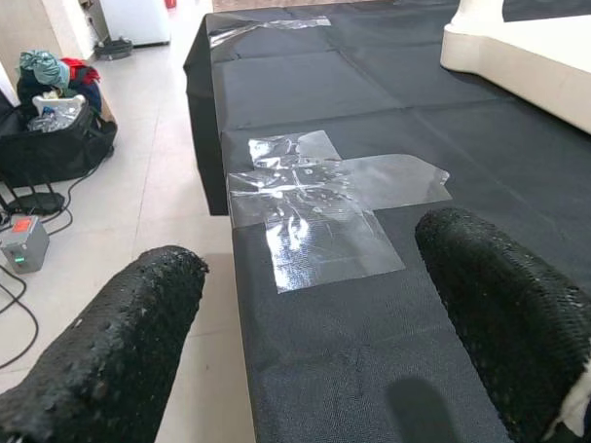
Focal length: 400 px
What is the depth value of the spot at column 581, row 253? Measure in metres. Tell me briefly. Around 0.177m.
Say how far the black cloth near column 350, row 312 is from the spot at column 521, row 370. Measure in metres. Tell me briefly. About 0.095m apart.
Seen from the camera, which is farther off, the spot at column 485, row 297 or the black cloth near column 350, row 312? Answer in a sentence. That's the black cloth near column 350, row 312.
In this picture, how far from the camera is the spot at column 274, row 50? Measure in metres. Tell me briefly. Approximately 0.485m.
